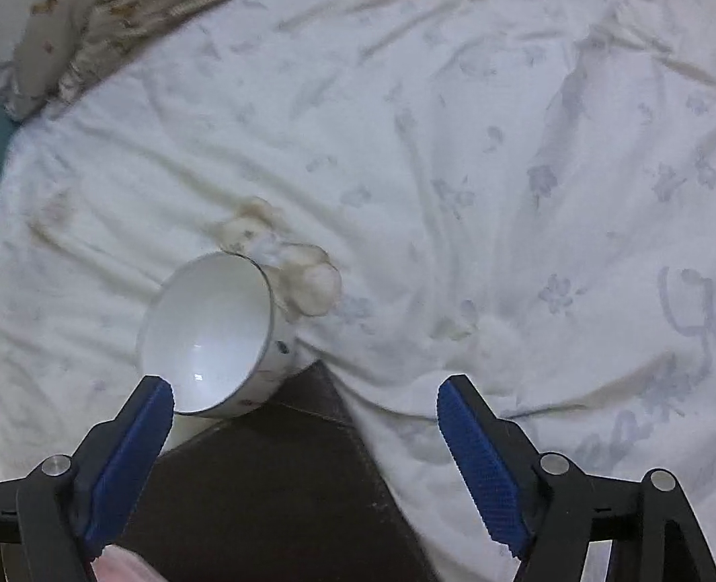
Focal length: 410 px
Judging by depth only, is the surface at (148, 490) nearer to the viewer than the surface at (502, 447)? no
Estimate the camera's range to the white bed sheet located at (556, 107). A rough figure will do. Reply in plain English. I'd say 26 cm.
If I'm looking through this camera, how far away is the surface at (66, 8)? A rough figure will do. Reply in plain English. That's 61 cm.
